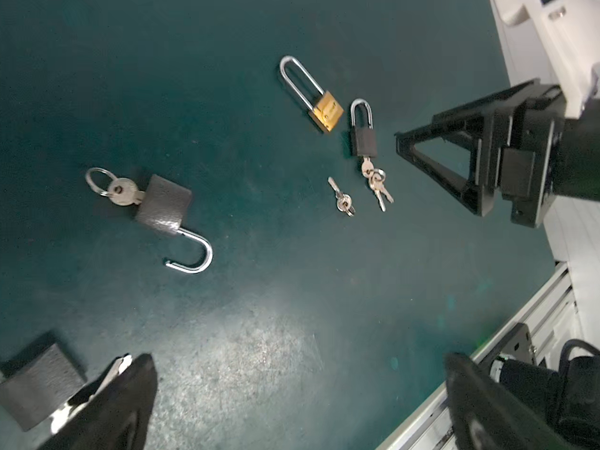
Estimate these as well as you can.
Operator: When a scanner sweeps this picture from top to bottom, does it reach the brass padlock located at (325,112) later than the key located at (344,202)?
Robot: no
Operator: Would you disagree or agree with calling it a mistake to say the key located at (344,202) is left of the gripper from the camera's view?
Robot: agree
